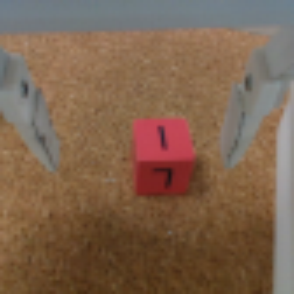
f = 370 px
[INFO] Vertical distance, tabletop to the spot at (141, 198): 0.000 m.
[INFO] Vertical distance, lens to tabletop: 0.203 m.
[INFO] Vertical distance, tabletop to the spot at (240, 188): 0.000 m.
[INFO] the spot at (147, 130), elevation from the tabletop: 0.037 m.
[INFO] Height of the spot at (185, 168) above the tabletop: 0.028 m.
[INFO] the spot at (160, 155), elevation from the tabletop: 0.035 m.
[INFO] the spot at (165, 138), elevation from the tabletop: 0.036 m.
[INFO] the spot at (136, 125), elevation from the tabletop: 0.037 m.
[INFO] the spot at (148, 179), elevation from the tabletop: 0.017 m.
